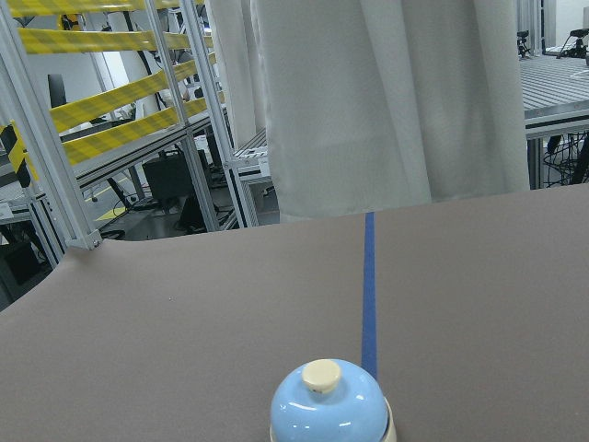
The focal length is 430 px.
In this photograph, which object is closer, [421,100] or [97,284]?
[97,284]

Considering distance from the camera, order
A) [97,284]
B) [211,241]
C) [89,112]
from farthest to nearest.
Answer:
1. [89,112]
2. [211,241]
3. [97,284]

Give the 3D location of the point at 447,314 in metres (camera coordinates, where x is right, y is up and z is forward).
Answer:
(0.113, -0.067, 0.314)

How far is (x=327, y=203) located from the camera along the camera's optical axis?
1131 mm

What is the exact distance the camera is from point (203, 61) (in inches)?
40.56

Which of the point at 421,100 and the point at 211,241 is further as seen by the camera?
the point at 421,100

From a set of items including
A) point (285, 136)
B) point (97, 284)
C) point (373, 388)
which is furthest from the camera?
point (285, 136)

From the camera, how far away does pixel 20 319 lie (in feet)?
1.49

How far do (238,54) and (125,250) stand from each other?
0.95m

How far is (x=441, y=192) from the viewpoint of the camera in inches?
42.57

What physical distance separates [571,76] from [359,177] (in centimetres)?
75.9

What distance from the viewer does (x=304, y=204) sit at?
3.736 ft

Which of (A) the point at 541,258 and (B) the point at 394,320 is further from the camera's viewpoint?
(A) the point at 541,258

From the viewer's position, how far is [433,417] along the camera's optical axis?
233mm

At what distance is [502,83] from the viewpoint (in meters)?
0.88

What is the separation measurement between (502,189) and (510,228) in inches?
25.83

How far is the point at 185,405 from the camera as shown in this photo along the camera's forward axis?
11.15 inches

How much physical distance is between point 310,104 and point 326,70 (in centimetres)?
8.8

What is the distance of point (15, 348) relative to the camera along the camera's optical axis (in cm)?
40.1

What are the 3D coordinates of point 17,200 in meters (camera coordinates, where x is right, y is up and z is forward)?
(-0.849, 0.069, 1.308)

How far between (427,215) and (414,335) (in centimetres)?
21.4

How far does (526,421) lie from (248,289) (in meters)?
0.26

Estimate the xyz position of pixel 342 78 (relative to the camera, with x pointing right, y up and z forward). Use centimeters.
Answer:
(11.7, 34.7, 103.1)
